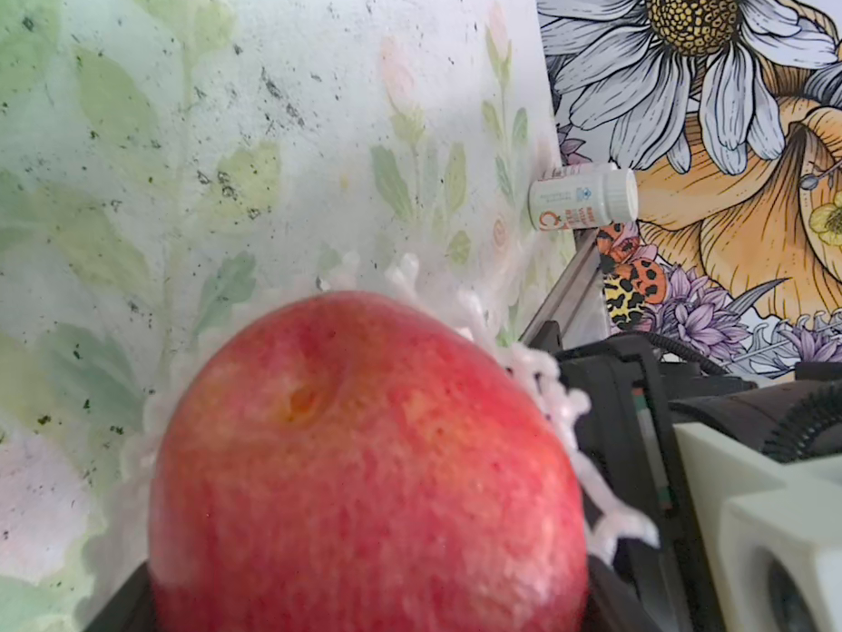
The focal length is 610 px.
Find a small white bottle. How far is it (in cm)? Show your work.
Location: (586, 197)
Edge pixels: (528, 198), (637, 193)
Size in pixels = sqrt((637 - 528)**2 + (198 - 193)**2) = 109 px
Real size ~ 8.6 cm
Distance from the camera = focal length * real size / size in pixels = 610 * 8.6 / 109 = 48.1 cm
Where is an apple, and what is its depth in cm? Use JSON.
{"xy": [368, 568], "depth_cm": 7.1}
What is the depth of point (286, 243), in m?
0.27
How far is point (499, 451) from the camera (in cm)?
7.9
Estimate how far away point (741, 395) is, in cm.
19.9
